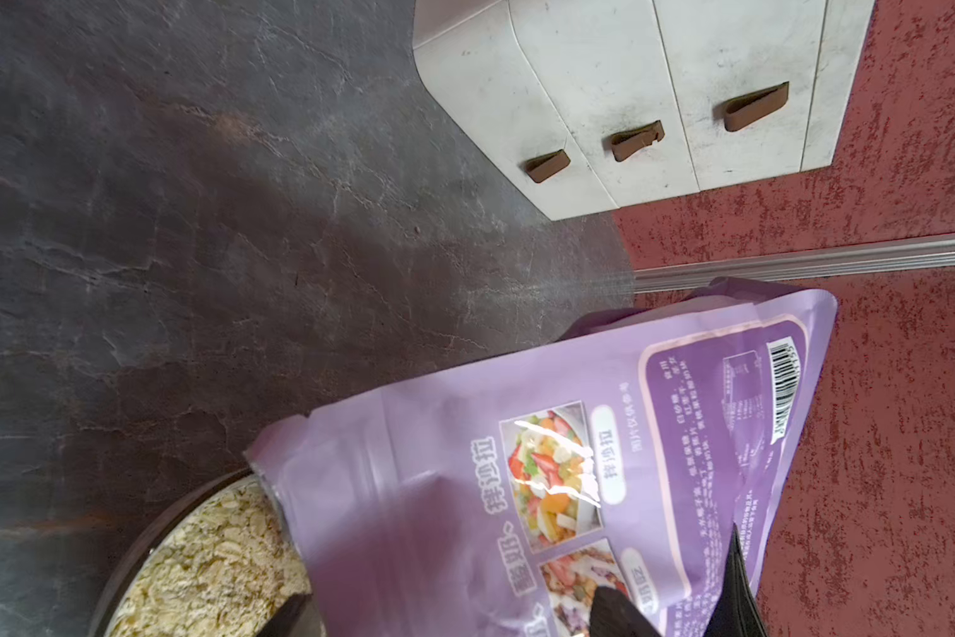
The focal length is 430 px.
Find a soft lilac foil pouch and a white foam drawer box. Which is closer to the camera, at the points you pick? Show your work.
Soft lilac foil pouch: at (646, 419), depth: about 14.4 cm
White foam drawer box: at (621, 98), depth: about 30.3 cm
Comparison: 14.4 < 30.3
Answer: soft lilac foil pouch
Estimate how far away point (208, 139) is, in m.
0.191
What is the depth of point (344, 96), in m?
0.253
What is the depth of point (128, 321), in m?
0.168
